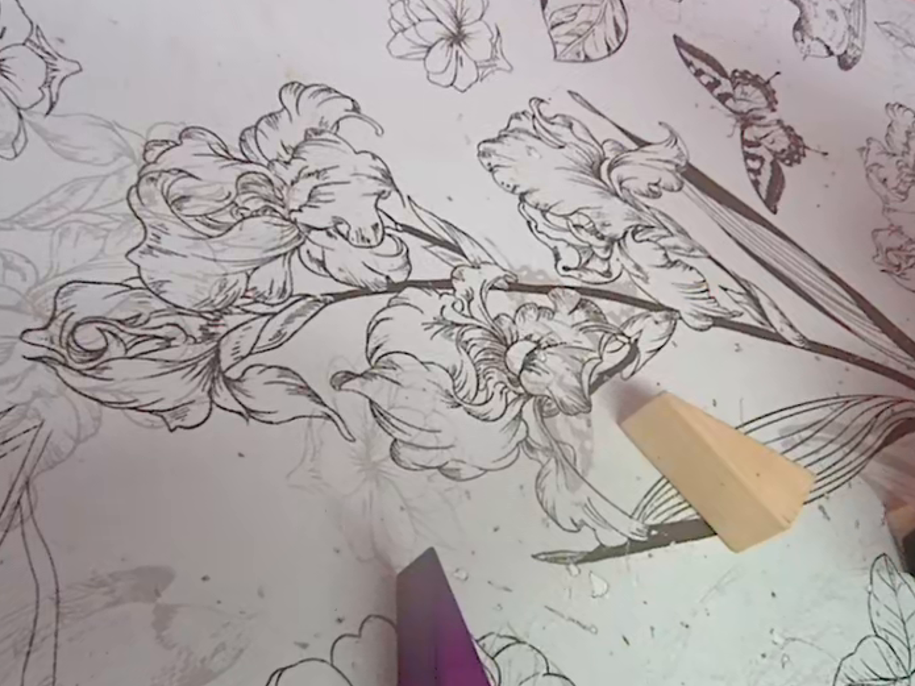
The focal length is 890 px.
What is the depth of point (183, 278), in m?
0.268
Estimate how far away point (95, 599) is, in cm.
22.1
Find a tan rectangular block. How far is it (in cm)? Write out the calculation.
Pixel: (748, 490)
Endpoints: (662, 393), (786, 529)
Size in the image = sqrt((786 - 662)^2 + (529 - 393)^2) = 184 px
Real size ≈ 5.8 cm
Distance from the camera = focal length * real size / size in the image = 890 * 5.8 / 184 = 28.1 cm
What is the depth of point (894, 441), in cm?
38.0
